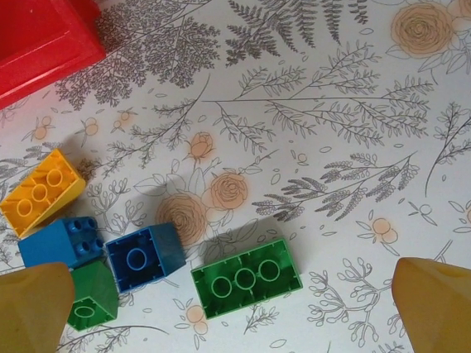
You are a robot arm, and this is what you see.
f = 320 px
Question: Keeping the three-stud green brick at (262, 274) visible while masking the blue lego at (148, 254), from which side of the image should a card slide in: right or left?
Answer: left

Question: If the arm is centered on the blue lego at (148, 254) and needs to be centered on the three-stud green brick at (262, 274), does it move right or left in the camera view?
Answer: right

